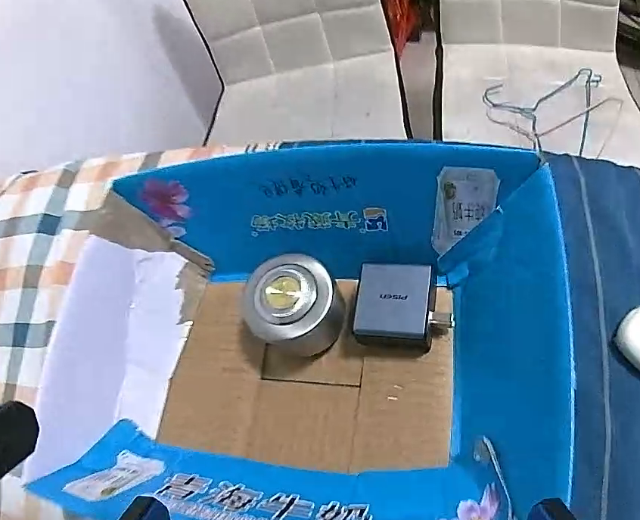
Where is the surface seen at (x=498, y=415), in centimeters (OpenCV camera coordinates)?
(11.1, 9.3, 26.3)

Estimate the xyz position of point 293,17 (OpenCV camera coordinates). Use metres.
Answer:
(-0.066, -0.554, 0.953)

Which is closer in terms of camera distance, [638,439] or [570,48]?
[638,439]

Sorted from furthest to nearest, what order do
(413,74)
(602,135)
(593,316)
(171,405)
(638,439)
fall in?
(413,74) → (602,135) → (171,405) → (593,316) → (638,439)

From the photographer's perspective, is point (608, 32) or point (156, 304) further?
point (608, 32)

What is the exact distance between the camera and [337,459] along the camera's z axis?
32.5cm

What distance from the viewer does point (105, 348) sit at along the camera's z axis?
1.171 feet

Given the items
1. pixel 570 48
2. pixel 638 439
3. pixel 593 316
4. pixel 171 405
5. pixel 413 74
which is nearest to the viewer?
pixel 638 439

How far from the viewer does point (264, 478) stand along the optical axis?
0.309m

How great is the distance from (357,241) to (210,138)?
2.519 feet

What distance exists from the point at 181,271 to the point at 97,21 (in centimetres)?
80.2

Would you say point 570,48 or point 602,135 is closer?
point 602,135

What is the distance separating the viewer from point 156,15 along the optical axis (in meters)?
1.044

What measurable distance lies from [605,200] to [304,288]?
28.1 centimetres

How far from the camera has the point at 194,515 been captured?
24.9 centimetres

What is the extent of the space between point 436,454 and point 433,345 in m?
0.082

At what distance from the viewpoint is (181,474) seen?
1.015ft

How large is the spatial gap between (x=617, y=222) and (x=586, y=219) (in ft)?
0.100

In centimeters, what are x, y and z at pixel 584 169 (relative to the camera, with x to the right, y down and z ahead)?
(24.3, -9.8, 38.6)

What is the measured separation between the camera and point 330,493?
0.943ft

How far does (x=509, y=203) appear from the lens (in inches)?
11.78

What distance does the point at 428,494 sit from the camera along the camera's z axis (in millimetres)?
270

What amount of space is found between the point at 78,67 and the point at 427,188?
2.825 ft
